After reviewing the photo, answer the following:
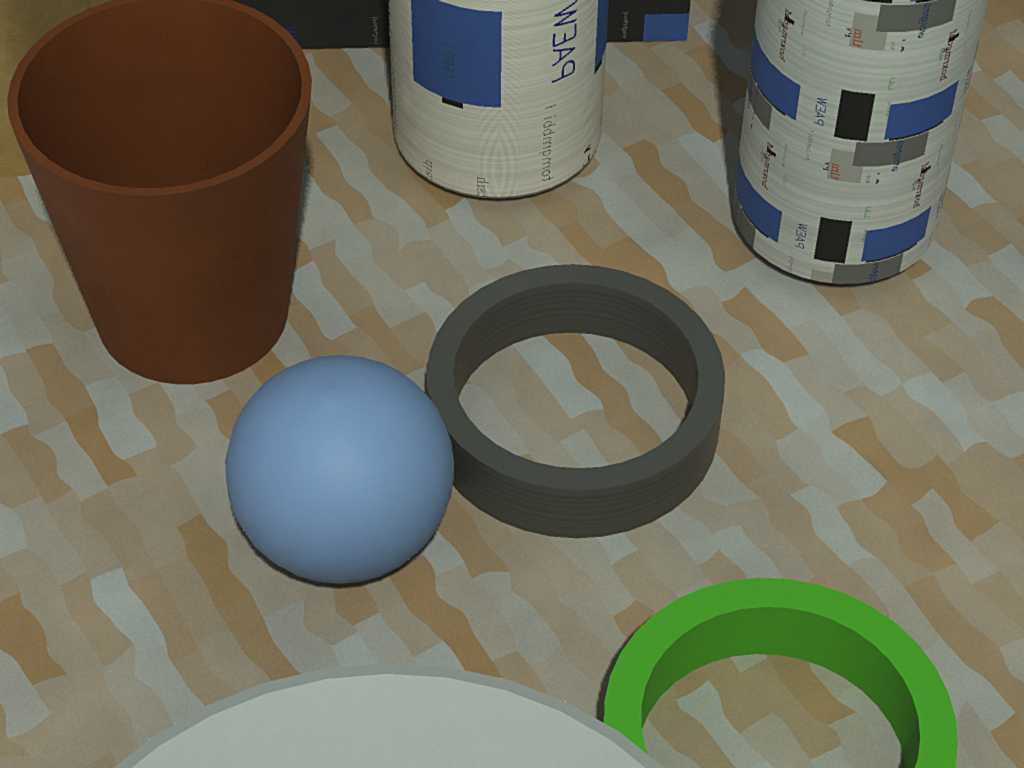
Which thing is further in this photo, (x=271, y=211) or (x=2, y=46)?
(x=2, y=46)

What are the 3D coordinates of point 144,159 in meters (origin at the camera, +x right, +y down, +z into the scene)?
(-0.120, -0.073, 0.718)

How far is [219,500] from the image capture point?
2.226 ft

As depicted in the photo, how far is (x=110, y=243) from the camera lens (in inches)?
25.54

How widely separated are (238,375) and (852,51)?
0.721 ft

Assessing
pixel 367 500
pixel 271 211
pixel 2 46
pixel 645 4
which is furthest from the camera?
pixel 645 4

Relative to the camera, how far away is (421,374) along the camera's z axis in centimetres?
71.3

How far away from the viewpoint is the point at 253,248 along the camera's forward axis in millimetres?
665

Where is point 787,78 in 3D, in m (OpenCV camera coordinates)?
(0.085, -0.094, 0.681)

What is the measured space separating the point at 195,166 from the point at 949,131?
0.244 meters

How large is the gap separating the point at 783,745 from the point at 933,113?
7.98 inches

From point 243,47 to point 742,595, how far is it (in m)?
0.231

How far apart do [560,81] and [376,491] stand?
0.594ft

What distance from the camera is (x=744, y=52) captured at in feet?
2.682

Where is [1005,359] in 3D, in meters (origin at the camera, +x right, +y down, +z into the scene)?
(0.161, -0.008, 0.720)

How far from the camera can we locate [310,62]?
0.811 metres

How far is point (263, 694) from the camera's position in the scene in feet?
1.711

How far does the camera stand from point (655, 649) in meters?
0.616

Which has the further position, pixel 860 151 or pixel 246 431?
pixel 860 151

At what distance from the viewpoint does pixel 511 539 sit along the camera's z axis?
67.0 cm

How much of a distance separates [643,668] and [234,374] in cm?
18.1

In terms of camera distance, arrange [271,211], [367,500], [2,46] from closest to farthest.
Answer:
[367,500]
[271,211]
[2,46]
